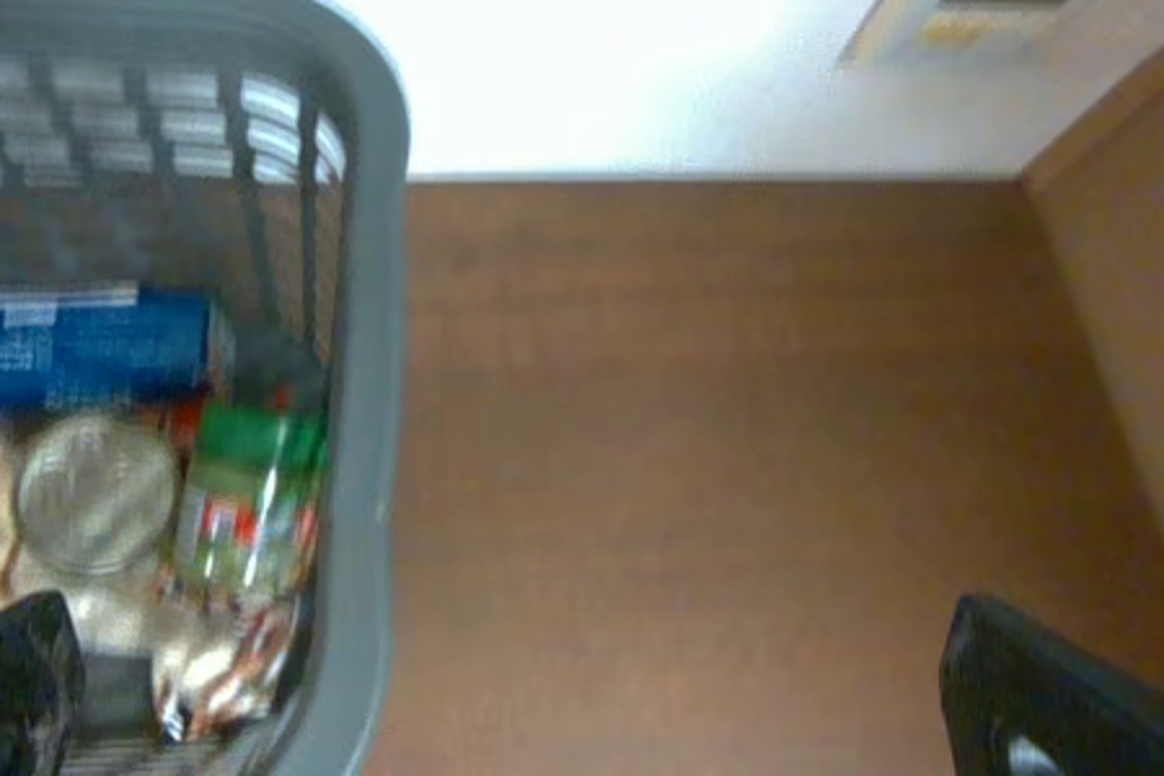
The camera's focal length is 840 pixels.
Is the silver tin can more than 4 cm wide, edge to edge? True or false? true
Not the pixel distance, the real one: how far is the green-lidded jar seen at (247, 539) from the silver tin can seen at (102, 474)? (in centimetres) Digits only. 7.9
